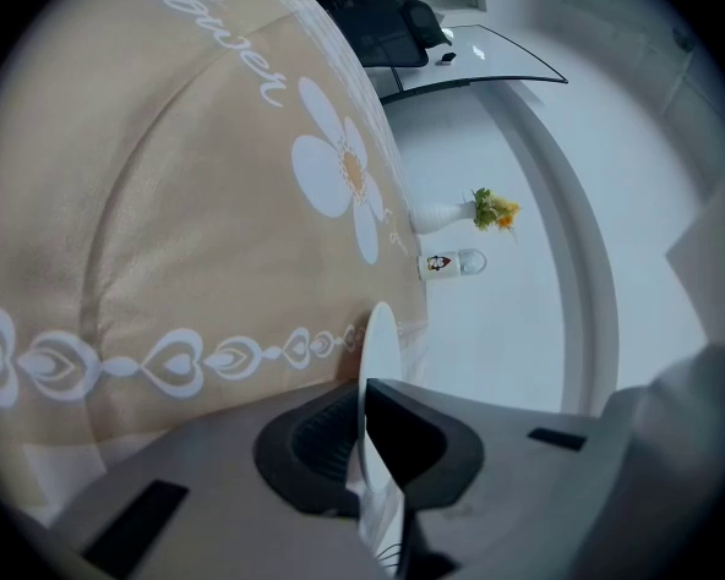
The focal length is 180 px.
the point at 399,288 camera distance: 278 millimeters.
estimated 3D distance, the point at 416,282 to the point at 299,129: 437 millimeters.
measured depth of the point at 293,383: 73 millimeters.
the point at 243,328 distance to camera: 52 millimeters.
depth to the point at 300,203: 84 millimeters.
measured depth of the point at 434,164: 782 millimeters.
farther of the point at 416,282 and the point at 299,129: The point at 416,282.
